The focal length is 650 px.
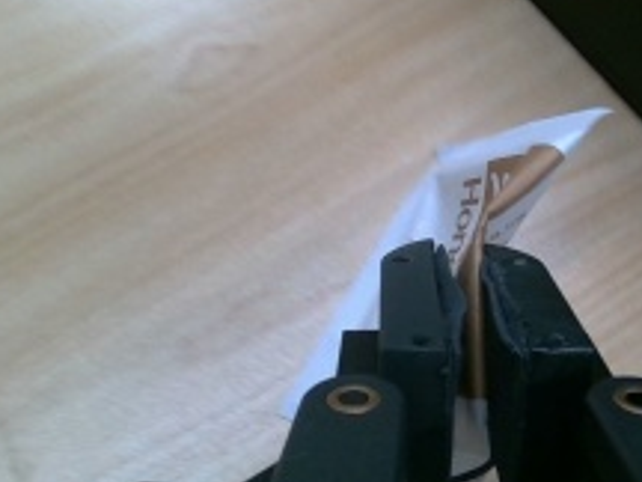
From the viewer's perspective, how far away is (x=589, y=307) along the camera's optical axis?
129mm

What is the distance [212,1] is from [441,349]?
12.0 cm

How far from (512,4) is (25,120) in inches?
4.69

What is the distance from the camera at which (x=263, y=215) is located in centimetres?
14.0

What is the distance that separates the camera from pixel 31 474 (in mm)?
120

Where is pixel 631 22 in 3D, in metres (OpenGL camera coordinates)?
(0.068, 0.048, -0.136)

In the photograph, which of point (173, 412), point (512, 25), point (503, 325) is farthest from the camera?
point (512, 25)

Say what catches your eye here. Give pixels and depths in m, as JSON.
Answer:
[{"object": "white-and-brown sachet", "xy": [500, 197], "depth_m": 0.108}]

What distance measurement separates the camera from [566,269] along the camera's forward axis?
133 millimetres

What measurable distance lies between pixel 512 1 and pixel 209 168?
88 millimetres

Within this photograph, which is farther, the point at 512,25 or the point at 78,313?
the point at 512,25

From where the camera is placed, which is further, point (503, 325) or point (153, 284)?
point (153, 284)

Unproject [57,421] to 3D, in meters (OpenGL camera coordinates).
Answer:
(-0.048, -0.033, -0.124)

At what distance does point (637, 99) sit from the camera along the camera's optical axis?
0.145 metres

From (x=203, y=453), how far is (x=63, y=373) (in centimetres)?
3.1

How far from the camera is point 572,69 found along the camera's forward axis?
154 millimetres

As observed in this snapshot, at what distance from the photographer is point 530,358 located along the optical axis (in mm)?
73

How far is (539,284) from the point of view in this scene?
88 mm
